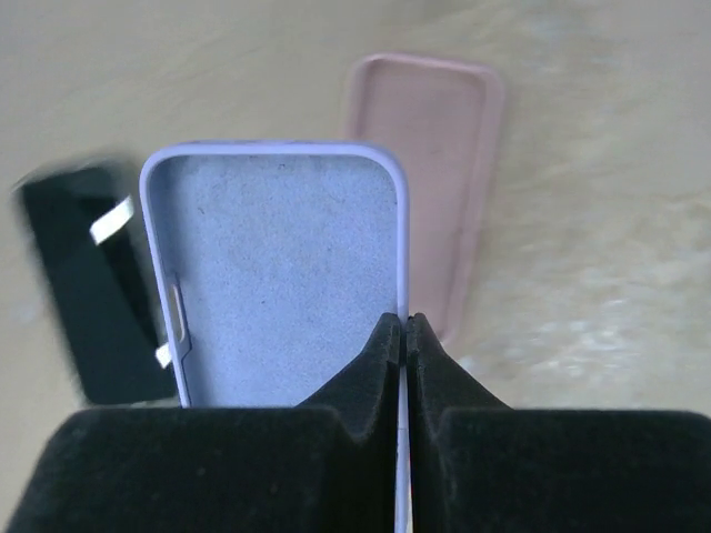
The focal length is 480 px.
From where the camera is, is the spot at pixel <158, 386> the more distant one compared to the spot at pixel <668, 176>?

Yep.

From where the camera is, is the spot at pixel <309, 322> the more distant one compared to the spot at pixel <593, 180>?

Nope.

From where the camera is, is the spot at pixel <660, 233> the more distant one compared to the spot at pixel <141, 133>?

Nope.

How far into the scene is the spot at pixel <273, 39>, counting from the camera? (in mm)

270 mm.

Find the distance between the spot at pixel <660, 233> and the spot at pixel <668, 176>. (in mm)

30 mm.

